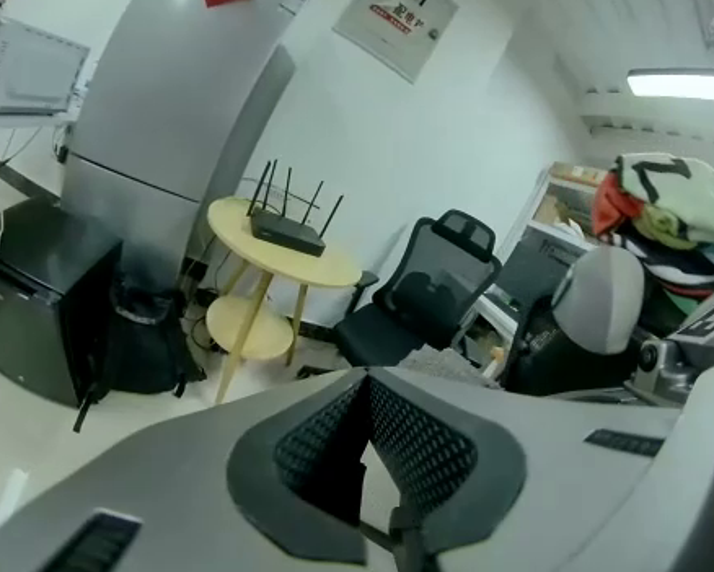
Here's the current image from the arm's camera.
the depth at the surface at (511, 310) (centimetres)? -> 157.1
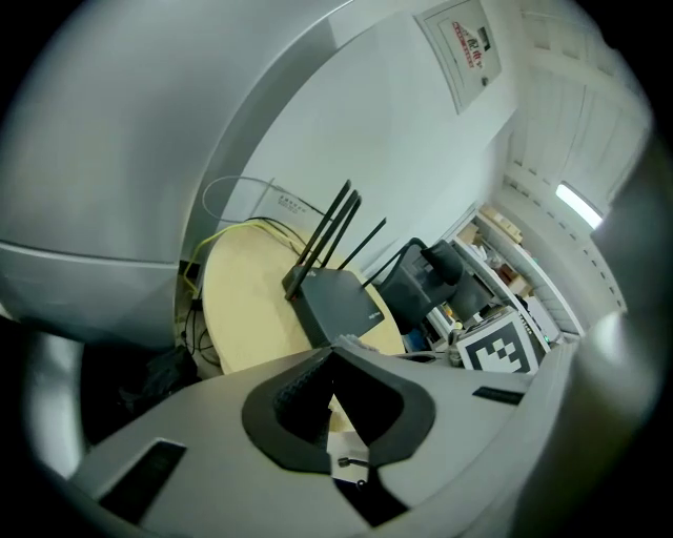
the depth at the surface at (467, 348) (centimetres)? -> 10.8
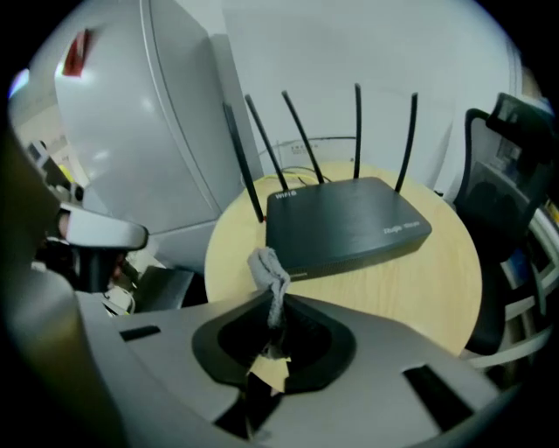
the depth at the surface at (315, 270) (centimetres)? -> 15.1
